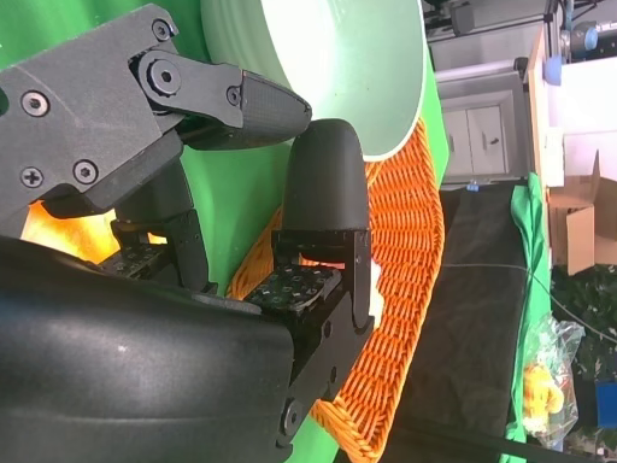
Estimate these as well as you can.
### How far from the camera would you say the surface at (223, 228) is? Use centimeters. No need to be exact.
The surface at (223, 228) sits about 33 centimeters away.

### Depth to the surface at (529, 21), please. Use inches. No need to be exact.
That's 92 inches.

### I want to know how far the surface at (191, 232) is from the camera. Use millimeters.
Somewhere near 164 millimeters.

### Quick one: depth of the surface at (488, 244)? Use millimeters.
The camera is 1223 millimeters from the surface at (488, 244).

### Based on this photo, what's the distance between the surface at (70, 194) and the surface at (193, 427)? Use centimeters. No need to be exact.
Roughly 5 centimeters.

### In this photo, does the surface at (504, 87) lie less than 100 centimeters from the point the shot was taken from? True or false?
False

